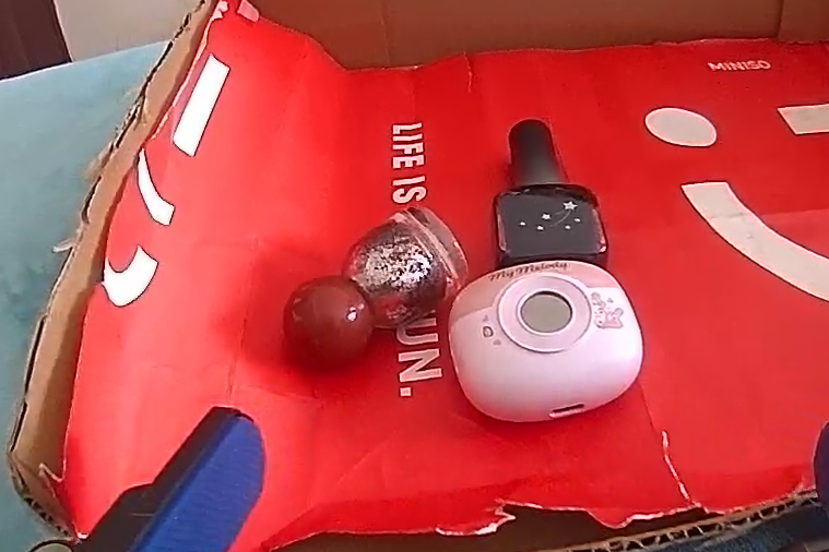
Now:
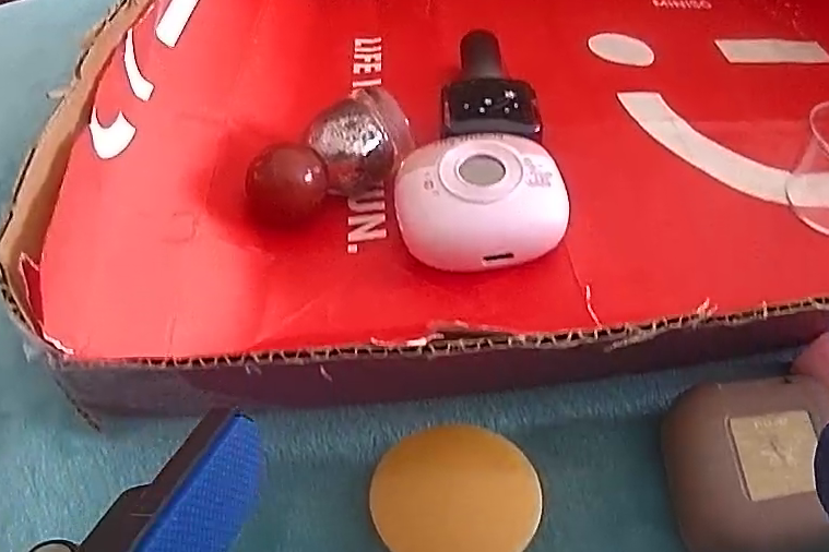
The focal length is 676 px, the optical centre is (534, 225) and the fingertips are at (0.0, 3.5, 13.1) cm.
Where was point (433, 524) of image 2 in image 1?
out of view
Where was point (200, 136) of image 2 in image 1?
[229, 264]
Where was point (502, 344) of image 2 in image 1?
out of view
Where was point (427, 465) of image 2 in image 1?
out of view
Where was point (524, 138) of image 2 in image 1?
[589, 263]
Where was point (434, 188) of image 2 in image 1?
[494, 336]
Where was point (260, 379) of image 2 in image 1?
out of view
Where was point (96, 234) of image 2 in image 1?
[120, 401]
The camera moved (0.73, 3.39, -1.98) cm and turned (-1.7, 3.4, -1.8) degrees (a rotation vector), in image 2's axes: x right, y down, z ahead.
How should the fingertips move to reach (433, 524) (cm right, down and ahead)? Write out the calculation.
Same point in image 1: out of view, so can't triangulate
Depth by eye ~ 13.1 cm
Right of the camera ~ -2.1 cm
Down from the camera ~ 6.3 cm
Offset = (right, down, depth) - fingertips = (-2.1, 6.3, 13.1) - (0.0, 3.5, 13.1) = (-2.1, 2.8, 0.0) cm
Is that point where the fingertips would close? no
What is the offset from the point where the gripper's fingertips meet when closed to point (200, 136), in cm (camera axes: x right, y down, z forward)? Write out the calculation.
Same point in image 1: (229, 264)
Lens distortion: too large to triangulate
Depth by eye ~ 21.5 cm
Right of the camera ~ -11.7 cm
Down from the camera ~ -3.1 cm
Offset = (right, down, depth) - fingertips = (-11.7, -3.1, 21.5) - (0.0, 3.5, 13.1) = (-11.7, -6.6, 8.4) cm
Is that point where the fingertips would close? no
